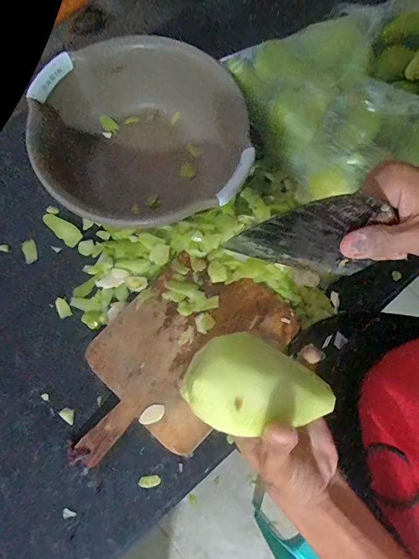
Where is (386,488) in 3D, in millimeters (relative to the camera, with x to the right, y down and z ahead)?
(166, 196, 363)

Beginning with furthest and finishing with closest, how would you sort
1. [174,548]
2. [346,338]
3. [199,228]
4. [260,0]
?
[260,0] → [174,548] → [199,228] → [346,338]

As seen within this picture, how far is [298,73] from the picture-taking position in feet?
2.016

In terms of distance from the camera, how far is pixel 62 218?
0.716 meters

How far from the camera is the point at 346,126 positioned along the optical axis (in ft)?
1.936

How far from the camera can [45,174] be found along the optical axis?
23.65 inches

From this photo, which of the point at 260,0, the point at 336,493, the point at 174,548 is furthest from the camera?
the point at 260,0

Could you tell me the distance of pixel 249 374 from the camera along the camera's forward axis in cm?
26.5

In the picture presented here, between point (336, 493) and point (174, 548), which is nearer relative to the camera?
point (336, 493)

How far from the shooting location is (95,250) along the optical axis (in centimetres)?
69.9

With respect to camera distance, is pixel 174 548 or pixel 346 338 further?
pixel 174 548

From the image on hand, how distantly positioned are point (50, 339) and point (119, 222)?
0.244 m

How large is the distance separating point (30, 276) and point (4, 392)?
20.0cm

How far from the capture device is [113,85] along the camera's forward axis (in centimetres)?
70.8

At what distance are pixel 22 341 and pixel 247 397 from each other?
525 millimetres

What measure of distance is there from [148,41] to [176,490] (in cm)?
75.4

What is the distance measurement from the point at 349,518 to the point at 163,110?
69.9 centimetres

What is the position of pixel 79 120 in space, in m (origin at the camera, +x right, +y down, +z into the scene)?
(-0.253, -0.310, 0.750)

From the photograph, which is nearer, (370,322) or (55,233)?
(370,322)

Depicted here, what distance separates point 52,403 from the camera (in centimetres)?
62.6

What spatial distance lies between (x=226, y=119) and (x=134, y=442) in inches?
22.01

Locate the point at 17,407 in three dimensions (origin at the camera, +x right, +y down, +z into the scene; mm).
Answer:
(-312, 208, 625)

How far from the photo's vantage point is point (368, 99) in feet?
1.936
